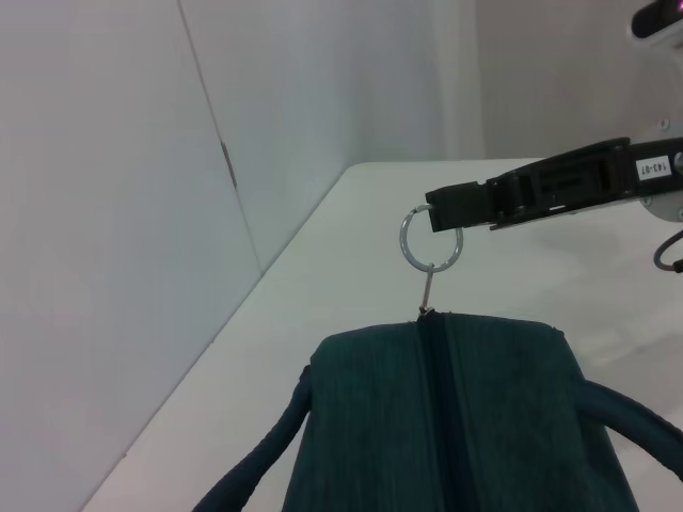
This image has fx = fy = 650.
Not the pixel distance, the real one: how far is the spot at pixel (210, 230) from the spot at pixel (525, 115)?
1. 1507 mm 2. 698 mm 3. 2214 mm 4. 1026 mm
4. 1026 mm
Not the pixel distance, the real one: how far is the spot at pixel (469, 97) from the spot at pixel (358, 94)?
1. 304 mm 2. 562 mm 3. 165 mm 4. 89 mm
2. 562 mm
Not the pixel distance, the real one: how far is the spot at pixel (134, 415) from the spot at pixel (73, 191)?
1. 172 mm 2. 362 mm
1. 172 mm
